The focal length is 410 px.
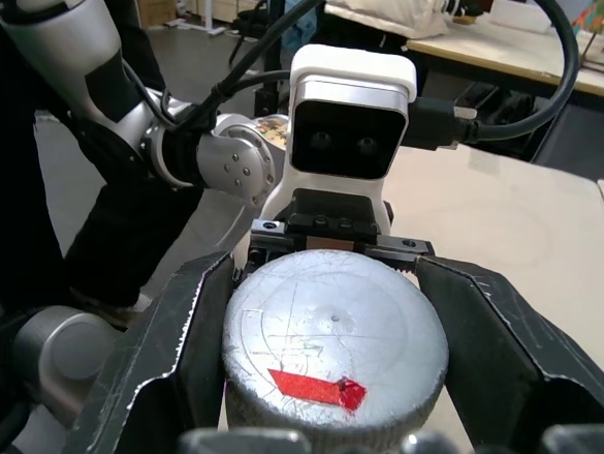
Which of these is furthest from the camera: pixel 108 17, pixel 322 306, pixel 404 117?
pixel 108 17

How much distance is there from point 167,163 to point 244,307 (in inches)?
10.81

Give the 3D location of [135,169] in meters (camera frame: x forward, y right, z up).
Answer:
(0.348, -0.143, 0.050)

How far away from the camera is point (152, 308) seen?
0.231ft

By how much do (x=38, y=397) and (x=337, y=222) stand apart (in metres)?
0.373

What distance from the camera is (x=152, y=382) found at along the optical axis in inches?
2.24

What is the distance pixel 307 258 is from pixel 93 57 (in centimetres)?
27.0

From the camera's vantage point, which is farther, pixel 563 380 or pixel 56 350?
pixel 56 350

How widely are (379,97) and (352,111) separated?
11 millimetres

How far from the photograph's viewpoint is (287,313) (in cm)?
8.4

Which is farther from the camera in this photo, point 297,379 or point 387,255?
point 387,255

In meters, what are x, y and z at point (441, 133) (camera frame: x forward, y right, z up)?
(0.165, 0.056, 0.037)

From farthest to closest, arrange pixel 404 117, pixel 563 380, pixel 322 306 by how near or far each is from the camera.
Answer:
pixel 404 117
pixel 322 306
pixel 563 380

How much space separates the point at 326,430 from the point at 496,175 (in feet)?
1.917

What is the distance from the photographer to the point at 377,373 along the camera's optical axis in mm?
76

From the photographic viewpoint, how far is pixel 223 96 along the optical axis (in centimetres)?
24.1

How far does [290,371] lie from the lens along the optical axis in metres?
0.074

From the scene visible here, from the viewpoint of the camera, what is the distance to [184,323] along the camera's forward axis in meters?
0.065

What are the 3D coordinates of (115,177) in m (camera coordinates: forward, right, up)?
(0.362, -0.168, 0.044)

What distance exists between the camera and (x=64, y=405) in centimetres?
38.2

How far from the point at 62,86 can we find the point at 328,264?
294 millimetres

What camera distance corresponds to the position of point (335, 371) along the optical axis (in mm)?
75

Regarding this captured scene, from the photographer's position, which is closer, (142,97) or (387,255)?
(387,255)
